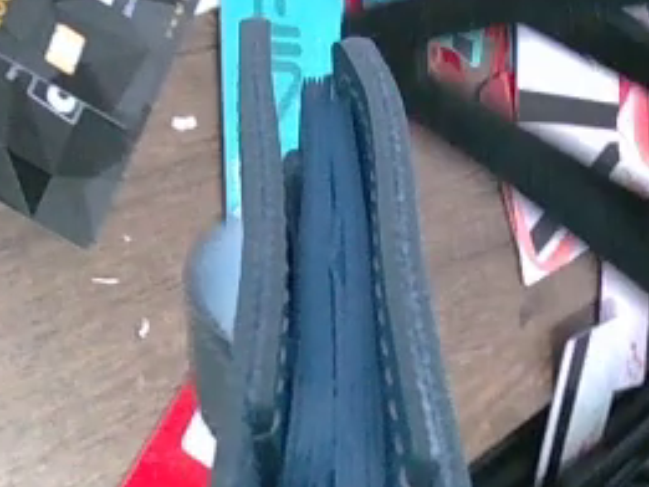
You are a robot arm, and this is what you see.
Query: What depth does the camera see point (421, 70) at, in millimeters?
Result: 165 mm
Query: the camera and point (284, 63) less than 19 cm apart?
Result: no
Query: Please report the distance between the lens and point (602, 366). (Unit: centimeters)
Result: 46.3 cm
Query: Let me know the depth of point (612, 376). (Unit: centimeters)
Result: 47.3 cm
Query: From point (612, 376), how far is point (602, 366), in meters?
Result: 0.014 m
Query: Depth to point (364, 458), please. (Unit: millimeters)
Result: 60 mm
